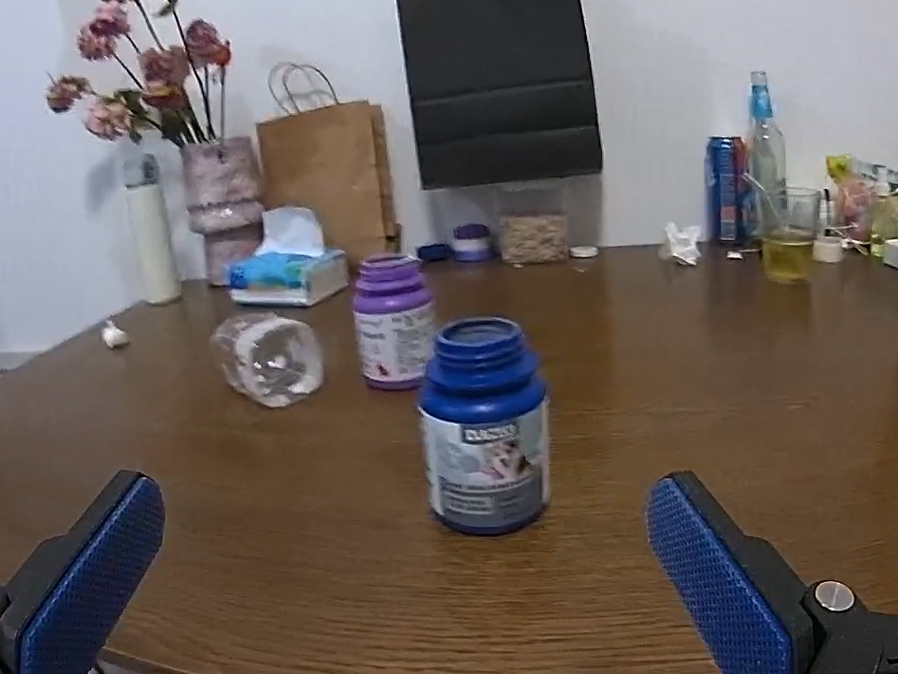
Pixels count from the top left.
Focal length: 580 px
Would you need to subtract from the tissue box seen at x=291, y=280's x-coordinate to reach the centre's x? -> no
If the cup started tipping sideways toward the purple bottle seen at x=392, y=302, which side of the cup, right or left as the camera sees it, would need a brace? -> left
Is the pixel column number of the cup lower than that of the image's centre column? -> no
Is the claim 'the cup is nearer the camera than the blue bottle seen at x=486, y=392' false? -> yes
